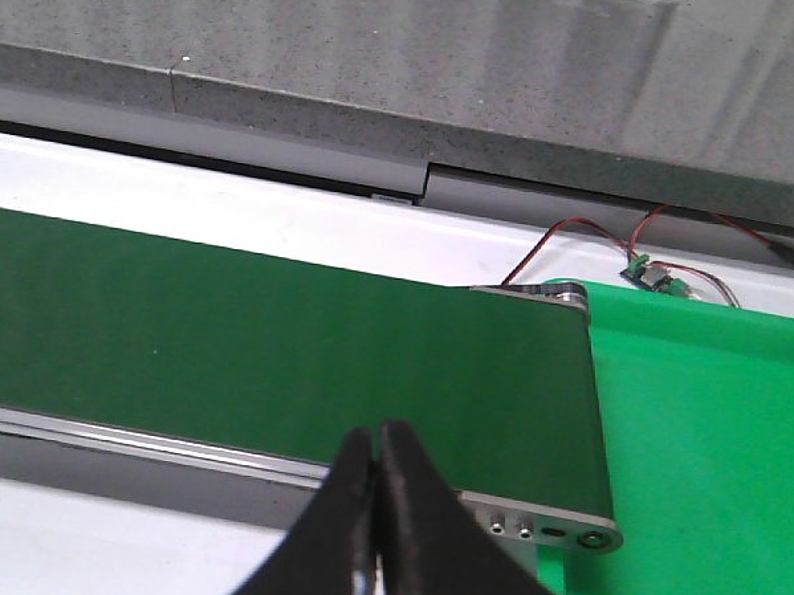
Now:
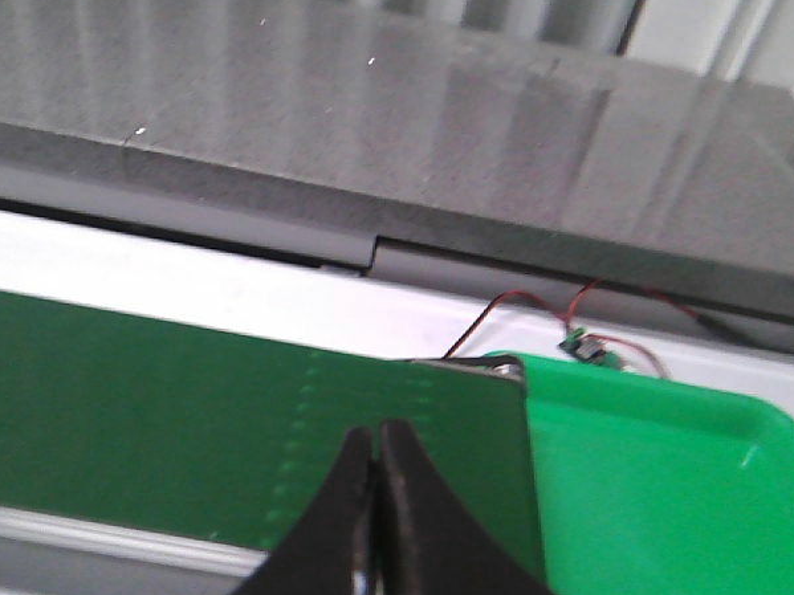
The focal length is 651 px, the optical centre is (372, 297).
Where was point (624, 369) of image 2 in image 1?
[691, 296]
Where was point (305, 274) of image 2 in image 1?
[357, 203]
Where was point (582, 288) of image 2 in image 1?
[646, 214]
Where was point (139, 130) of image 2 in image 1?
[185, 57]
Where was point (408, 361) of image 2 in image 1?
[467, 288]
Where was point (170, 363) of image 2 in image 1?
[229, 289]
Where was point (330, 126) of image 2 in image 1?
[379, 48]
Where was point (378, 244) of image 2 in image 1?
[430, 171]
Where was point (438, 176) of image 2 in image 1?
[493, 98]
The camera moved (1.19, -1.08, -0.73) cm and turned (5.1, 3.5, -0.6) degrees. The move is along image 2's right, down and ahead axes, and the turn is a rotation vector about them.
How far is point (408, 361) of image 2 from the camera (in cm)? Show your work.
In image 1: (467, 288)
Lens distortion: small
With the camera's turn undone = (467, 288) rotated by (-5.1, -3.5, 0.6) degrees = (427, 347)
Shift in x = 427 - 408 = 19 px
Pixels from centre = 427 - 372 = 55 px
Depth = (focal length * move right - pixels from centre * move ahead) / shift = (651 * 1.19 - 55 * (-0.73)) / 19 = (774.69 - (-40.15)) / 19 = 814.84 / 19 = 42.9 cm
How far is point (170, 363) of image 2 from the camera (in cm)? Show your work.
In image 1: (229, 289)
Lens distortion: small
With the camera's turn undone = (229, 289) rotated by (-5.1, -3.5, 0.6) degrees = (186, 346)
Shift in y = 346 - 363 = -17 px
Pixels from centre = 346 - 297 = 49 px
Depth = (focal length * move down - pixels from centre * move ahead) / shift = (651 * (-1.08) - 49 * (-0.73)) / (-17) = (-703.08 - (-35.77)) / (-17) = -667.31 / (-17) = 39.3 cm
